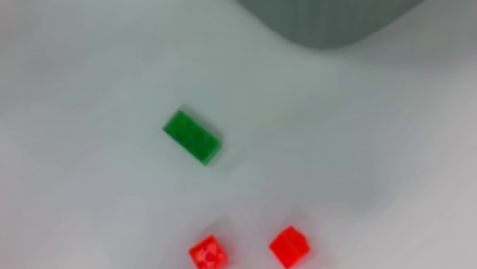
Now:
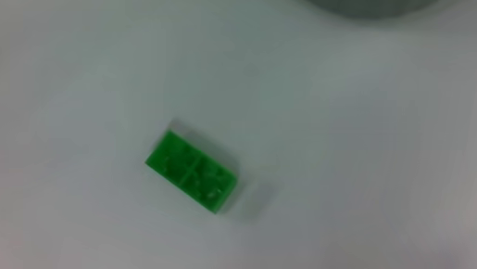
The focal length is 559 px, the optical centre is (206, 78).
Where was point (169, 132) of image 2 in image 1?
[179, 111]
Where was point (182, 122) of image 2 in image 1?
[188, 106]
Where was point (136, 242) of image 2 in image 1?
[152, 180]
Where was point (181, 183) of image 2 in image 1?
[184, 144]
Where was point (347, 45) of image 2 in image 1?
[302, 63]
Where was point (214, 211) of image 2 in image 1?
[204, 163]
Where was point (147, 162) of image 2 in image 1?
[163, 129]
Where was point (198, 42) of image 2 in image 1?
[203, 54]
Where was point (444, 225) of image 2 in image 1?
[349, 182]
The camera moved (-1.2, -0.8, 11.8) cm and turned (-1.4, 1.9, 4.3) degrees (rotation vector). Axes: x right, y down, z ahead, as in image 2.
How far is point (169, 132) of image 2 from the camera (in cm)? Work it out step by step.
Match in image 1: (179, 111)
Lens distortion: small
With the camera's turn undone = (179, 111) rotated by (1.4, -1.9, -4.3) degrees = (162, 100)
Shift in y = 100 - 132 = -32 px
Pixels from centre = 100 - 78 = 22 px
Depth = (focal length · move down - pixels from centre · move ahead) / shift = (559 · (-0.8) - 22 · 11.8) / (-32) = (-447.2 - 259.6) / (-32) = -706.8 / (-32) = 22.1 cm
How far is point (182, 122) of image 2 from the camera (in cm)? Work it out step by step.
Match in image 1: (188, 106)
Lens distortion: small
With the camera's turn undone = (188, 106) rotated by (1.4, -1.9, -4.3) degrees = (171, 94)
Shift in y = 94 - 122 = -28 px
Pixels from centre = 94 - 78 = 16 px
Depth = (focal length · move down - pixels from centre · move ahead) / shift = (559 · (-0.8) - 16 · 11.8) / (-28) = (-447.2 - 188.8) / (-28) = -636 / (-28) = 22.7 cm
